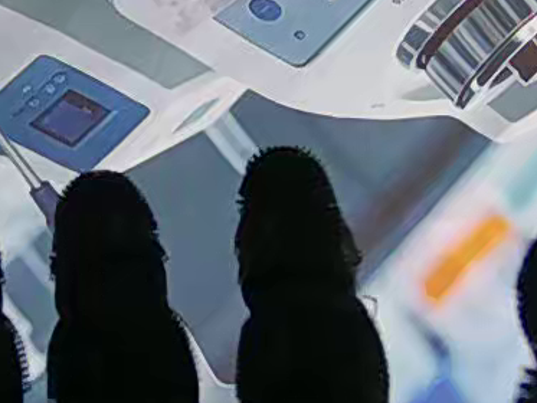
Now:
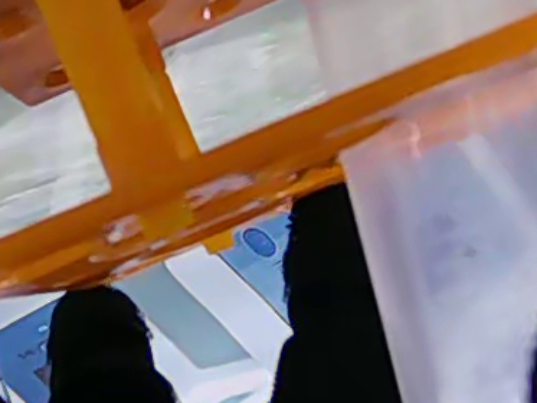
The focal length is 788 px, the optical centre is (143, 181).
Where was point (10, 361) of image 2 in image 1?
[6, 120]
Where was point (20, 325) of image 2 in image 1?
[6, 90]
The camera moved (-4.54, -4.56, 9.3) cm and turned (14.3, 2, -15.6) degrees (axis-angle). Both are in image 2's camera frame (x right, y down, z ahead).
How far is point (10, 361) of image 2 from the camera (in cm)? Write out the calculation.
In image 1: (6, 120)
Lens distortion: small
Without the rotation = (6, 120) rotated by (-14.3, -2, 15.6) degrees = (-28, 277)
Parallax in y = 277 - 361 = -84 px
Pixels from centre = 277 - 181 = 96 px
Depth = (focal length * move down - pixels from centre * move ahead) / parallax = (788 * (-4.56) - 96 * 9.3) / (-84) = (-3593.28 - 892.8) / (-84) = -4486.08 / (-84) = 53.4 cm
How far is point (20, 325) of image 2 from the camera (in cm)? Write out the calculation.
In image 1: (6, 90)
Lens distortion: small
Without the rotation = (6, 90) rotated by (-14.3, -2, 15.6) degrees = (-19, 248)
Parallax in y = 248 - 325 = -77 px
Pixels from centre = 248 - 181 = 67 px
Depth = (focal length * move down - pixels from centre * move ahead) / parallax = (788 * (-4.56) - 67 * 9.3) / (-77) = (-3593.28 - 623.1) / (-77) = -4216.38 / (-77) = 54.8 cm
